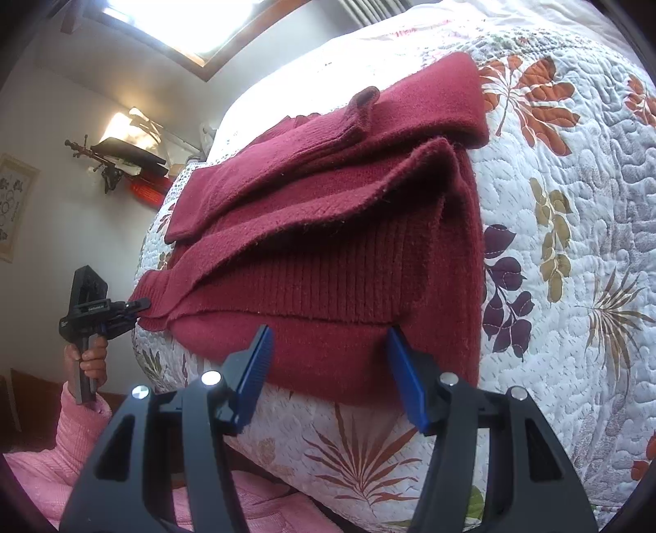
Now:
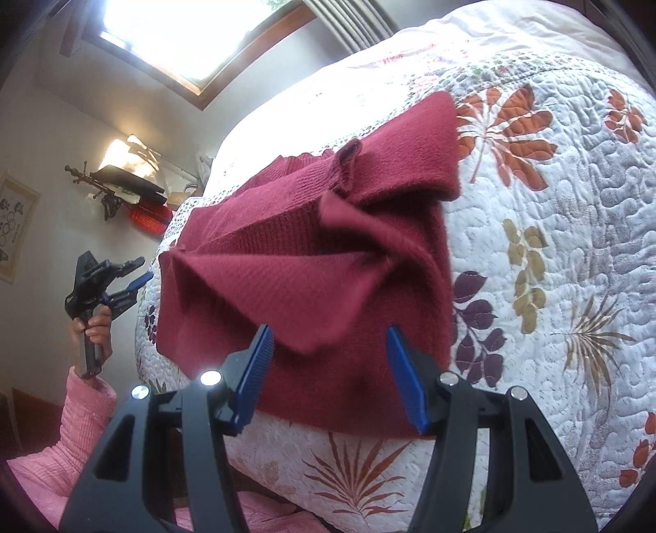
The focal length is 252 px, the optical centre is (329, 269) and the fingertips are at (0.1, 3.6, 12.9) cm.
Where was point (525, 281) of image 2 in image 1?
[551, 245]
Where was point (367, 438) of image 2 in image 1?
[380, 412]
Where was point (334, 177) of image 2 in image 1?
[351, 118]
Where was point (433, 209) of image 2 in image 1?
[460, 153]
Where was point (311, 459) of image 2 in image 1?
[313, 436]
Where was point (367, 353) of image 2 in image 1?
[386, 319]
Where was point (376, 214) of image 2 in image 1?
[397, 156]
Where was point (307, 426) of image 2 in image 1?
[311, 397]
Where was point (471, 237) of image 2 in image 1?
[499, 189]
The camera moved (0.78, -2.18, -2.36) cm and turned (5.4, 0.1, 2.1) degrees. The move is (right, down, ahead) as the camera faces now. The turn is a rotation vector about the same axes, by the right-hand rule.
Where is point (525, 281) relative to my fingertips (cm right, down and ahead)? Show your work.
Same point in image 1: (551, 245)
Lens distortion: too large to triangulate
Estimated depth ≈ 16.0 cm
Right of the camera ≈ 16.0 cm
Down from the camera ≈ 1.0 cm
Offset = (right, down, depth) - fingertips = (16.0, 1.0, 16.0) - (0.1, 3.6, 12.9) = (15.9, -2.6, 3.1) cm
Would closing now pinch that exact spot? no
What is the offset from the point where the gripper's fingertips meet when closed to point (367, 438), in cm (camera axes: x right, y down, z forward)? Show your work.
Same point in image 1: (380, 412)
Lens distortion: significant, but it mostly cancels in the depth
Without the rotation = (380, 412) rotated by (-5.4, -0.1, -2.1) degrees = (389, 443)
Parallax in x = 389 - 367 = 22 px
Pixels from centre = 389 - 329 = 60 px
Depth = (focal length · move right - pixels from centre · move ahead) / parallax = (252 · 0.78 - 60 · (-2.36)) / 22 = (196.56 - (-141.6)) / 22 = 338.16 / 22 = 15.4 cm
Right of the camera ≈ 2.8 cm
Down from the camera ≈ 12.5 cm
Offset = (right, down, depth) - fingertips = (2.8, 12.5, 15.4) - (0.1, 3.6, 12.9) = (2.7, 8.9, 2.5) cm
Would closing now pinch that exact spot? no
